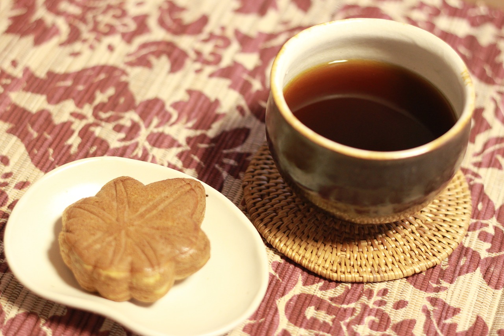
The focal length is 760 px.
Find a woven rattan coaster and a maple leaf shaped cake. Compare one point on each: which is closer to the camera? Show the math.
Woven rattan coaster: pixel (350, 238), depth ≈ 35.9 cm
Maple leaf shaped cake: pixel (135, 237), depth ≈ 31.9 cm
Comparison: 31.9 < 35.9
Answer: maple leaf shaped cake
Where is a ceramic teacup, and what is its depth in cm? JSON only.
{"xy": [359, 167], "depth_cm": 30.3}
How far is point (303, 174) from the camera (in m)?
0.321
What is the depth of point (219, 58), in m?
0.456
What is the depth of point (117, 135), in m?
0.410
